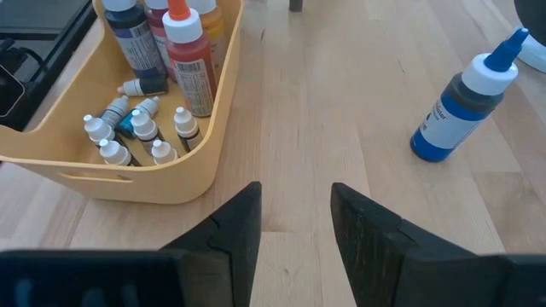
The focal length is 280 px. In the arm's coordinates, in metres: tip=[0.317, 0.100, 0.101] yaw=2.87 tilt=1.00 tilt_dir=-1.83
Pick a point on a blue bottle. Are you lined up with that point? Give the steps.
Blue bottle: at (465, 101)
Going straight down, the gripper lands at: (292, 269)
Gap right in the picture ~ 0.120 m
Gap up in the picture ~ 0.092 m
Picture right, in the arm's axes = (cos(yaw), sin(yaw)) = (cos(2.87), sin(2.87)) = (-0.963, 0.268)
Picture up, in the arm's axes = (-sin(yaw), cos(yaw)) = (-0.268, -0.963)
Move = gap right * picture right + gap up * picture up = 0.120 * (-0.963, 0.268) + 0.092 * (-0.268, -0.963) = (-0.140, -0.056) m
Target = tip + move = (0.317, 0.100) + (-0.140, -0.056) = (0.177, 0.044) m
Length of the move = sqrt((-0.140)**2 + (-0.056)**2) = 0.151 m
Lined up (within 0.02 m)? 0.151 >= 0.02, so no
